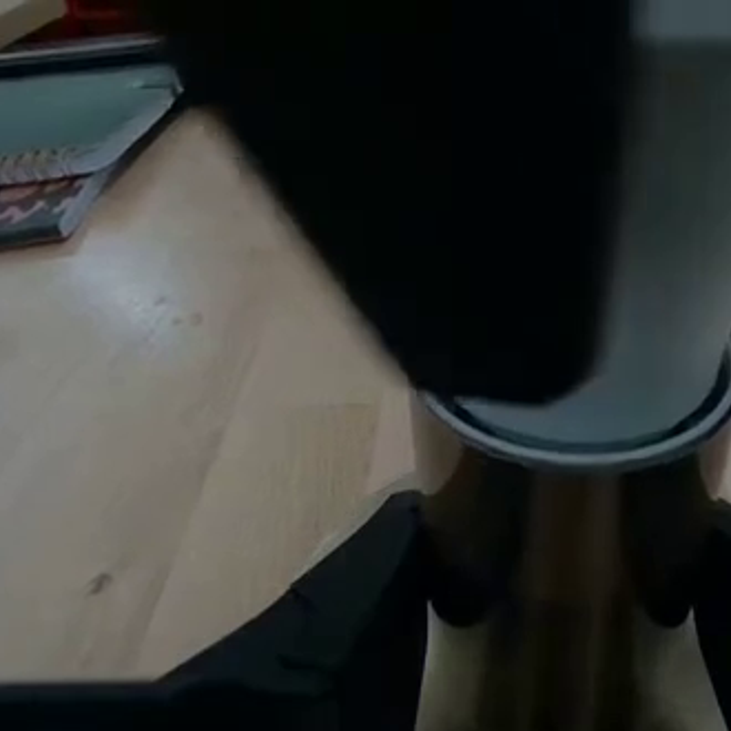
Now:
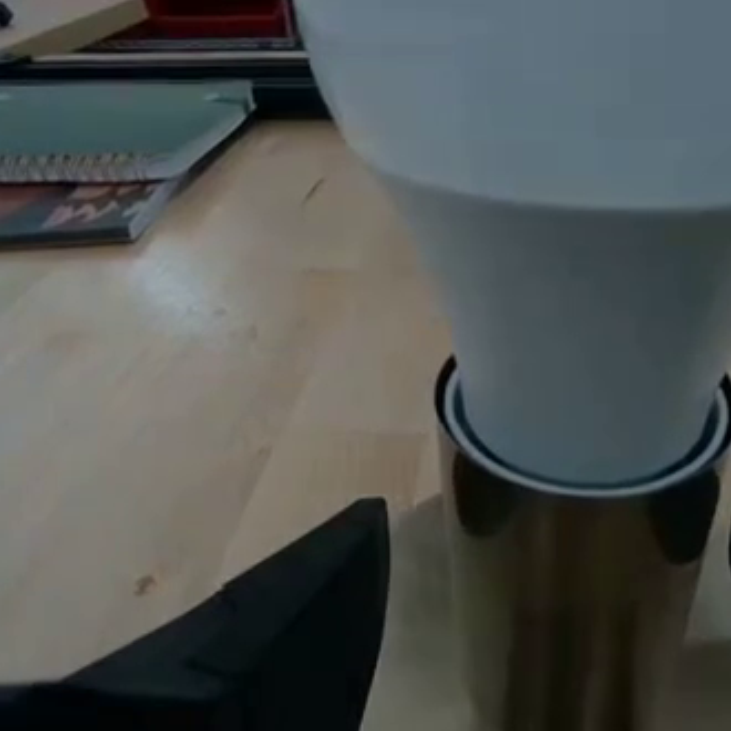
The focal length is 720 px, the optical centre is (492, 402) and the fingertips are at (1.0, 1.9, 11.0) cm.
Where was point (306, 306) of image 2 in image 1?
[249, 287]
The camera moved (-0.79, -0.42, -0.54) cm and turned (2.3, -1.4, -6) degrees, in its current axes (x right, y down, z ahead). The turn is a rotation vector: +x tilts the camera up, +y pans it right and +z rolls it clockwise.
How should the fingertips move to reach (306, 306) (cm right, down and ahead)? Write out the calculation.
In image 1: (249, 287)
Lens distortion: small
With the camera's turn undone = (249, 287) rotated by (-2.3, 1.4, 6) degrees = (281, 294)
Parallax in x = 281 - 306 = -25 px
Pixels from centre = 281 - 492 = -211 px
Depth = (focal length * move right - pixels from centre * move ahead) / parallax = (720 * (-0.79) - (-211) * (-0.54)) / (-25) = (-568.8 - 113.94) / (-25) = -682.74 / (-25) = 27.3 cm
Right of the camera = (x - centre x) * depth / focal length = (306 - 492) * 27.3 / 720 = -7.1 cm
Down from the camera = (y - centre y) * depth / focal length = (306 - 402) * 27.3 / 720 = -3.6 cm
From the fingertips = (right, down, depth) - fingertips = (-7.1, -3.6, 27.3) - (1.0, 1.9, 11.0) = (-8.1, -5.5, 16.3) cm
Between the fingers? no
